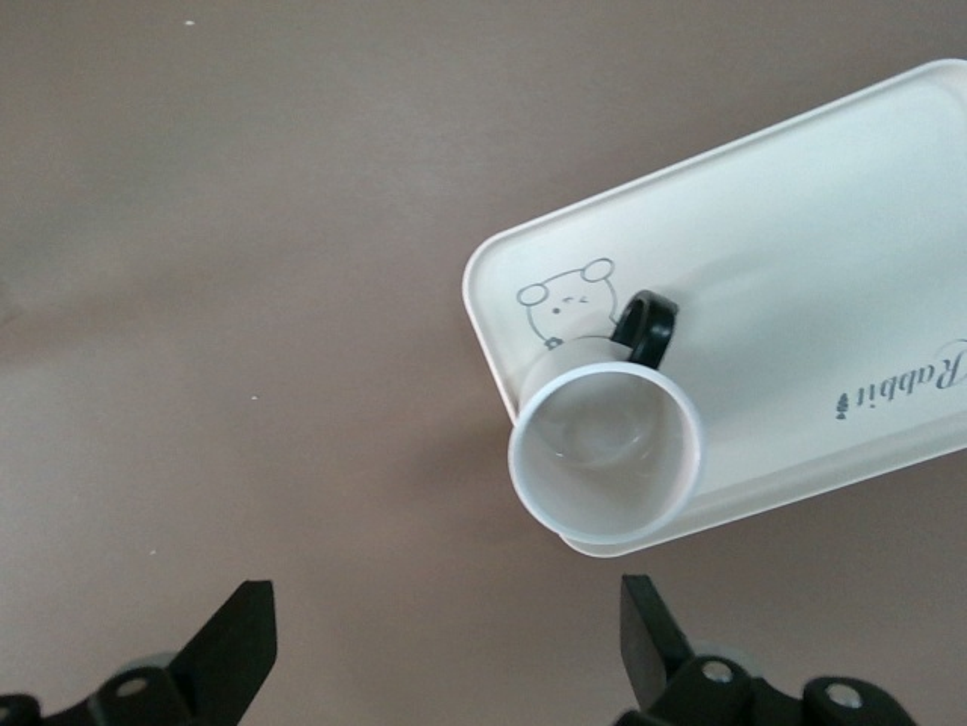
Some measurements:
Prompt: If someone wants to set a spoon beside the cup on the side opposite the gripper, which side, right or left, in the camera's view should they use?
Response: Right

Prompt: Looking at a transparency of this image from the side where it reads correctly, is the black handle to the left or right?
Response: Right

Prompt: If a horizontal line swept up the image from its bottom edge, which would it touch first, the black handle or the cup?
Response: The cup

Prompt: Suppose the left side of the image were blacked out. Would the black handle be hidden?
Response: No

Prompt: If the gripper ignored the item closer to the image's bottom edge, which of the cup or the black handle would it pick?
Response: The black handle

